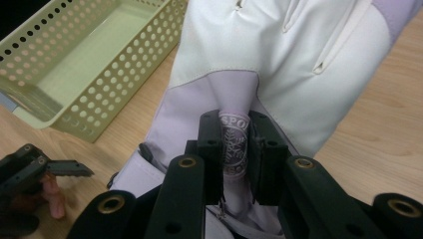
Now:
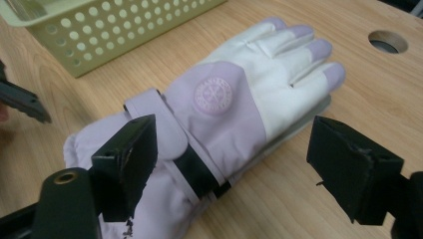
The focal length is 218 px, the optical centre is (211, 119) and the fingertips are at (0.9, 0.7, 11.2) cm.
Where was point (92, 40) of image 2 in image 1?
[96, 110]
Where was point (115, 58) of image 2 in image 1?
[117, 114]
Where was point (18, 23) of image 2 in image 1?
[43, 125]
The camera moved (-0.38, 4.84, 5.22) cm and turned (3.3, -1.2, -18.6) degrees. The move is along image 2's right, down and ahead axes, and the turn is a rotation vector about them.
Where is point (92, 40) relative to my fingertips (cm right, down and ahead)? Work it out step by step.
Match in image 1: (96, 110)
Lens distortion: small
Corrected for the turn = (96, 110) rotated by (-3.3, 1.2, 18.6) degrees = (109, 87)
Parallax in y = 87 - 40 = 47 px
Pixels from centre = 87 - 119 = -32 px
Depth = (focal length * move down - pixels from centre * move ahead) / parallax = (218 * 4.84 - (-32) * 5.22) / 47 = (1055.12 - (-167.04)) / 47 = 1222.16 / 47 = 26.0 cm
Right of the camera ~ -14.4 cm
Down from the camera ~ -9.5 cm
Offset = (right, down, depth) - fingertips = (-14.4, -9.5, 26.0) - (0.9, 0.7, 11.2) = (-15.3, -10.2, 14.8) cm
Between the fingers? no
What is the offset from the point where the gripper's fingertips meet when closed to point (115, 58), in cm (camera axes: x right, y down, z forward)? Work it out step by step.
Match in image 1: (117, 114)
Lens distortion: small
Corrected for the turn = (117, 114) rotated by (-3.3, 1.2, 18.6) degrees = (127, 98)
Parallax in y = 98 - 58 = 40 px
Pixels from centre = 98 - 119 = -21 px
Depth = (focal length * move down - pixels from centre * move ahead) / parallax = (218 * 4.84 - (-21) * 5.22) / 40 = (1055.12 - (-109.62)) / 40 = 1164.74 / 40 = 29.1 cm
Right of the camera ~ -13.0 cm
Down from the camera ~ -8.3 cm
Offset = (right, down, depth) - fingertips = (-13.0, -8.3, 29.1) - (0.9, 0.7, 11.2) = (-13.9, -9.0, 17.9) cm
Between the fingers? no
